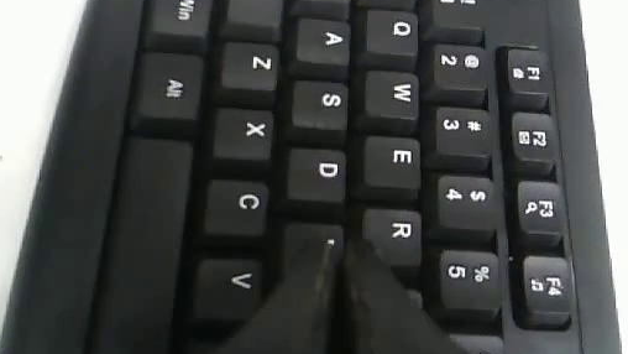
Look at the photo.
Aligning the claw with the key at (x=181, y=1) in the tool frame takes 4.1 cm left and 5.2 cm up.
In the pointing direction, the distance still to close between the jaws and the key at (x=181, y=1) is 6.7 cm.
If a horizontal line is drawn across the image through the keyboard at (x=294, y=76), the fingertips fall below it.
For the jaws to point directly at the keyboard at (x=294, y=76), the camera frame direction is up.
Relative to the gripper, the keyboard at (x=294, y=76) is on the left.
